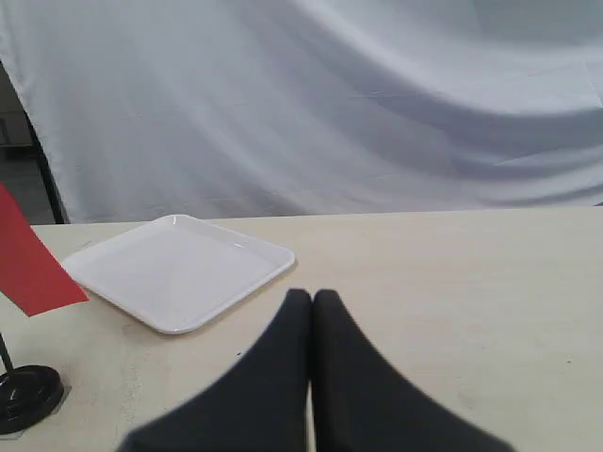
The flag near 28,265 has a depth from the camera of 38.3 centimeters.
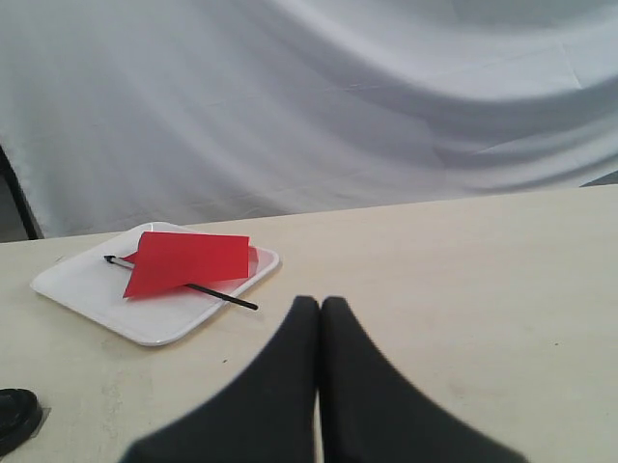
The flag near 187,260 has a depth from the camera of 57.6 centimeters.
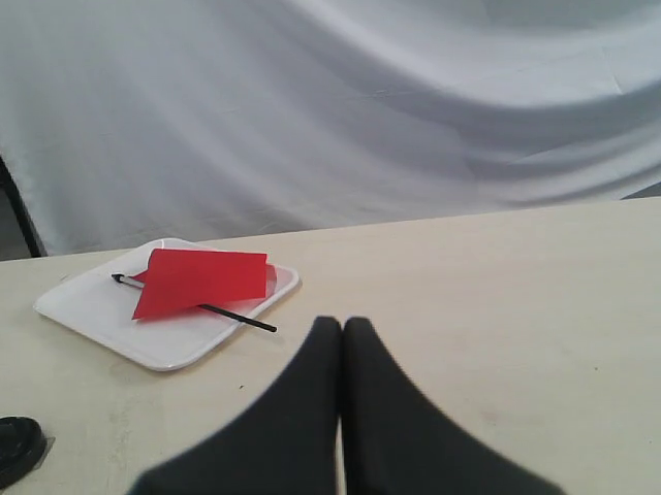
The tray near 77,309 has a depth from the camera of 58.6 centimeters.
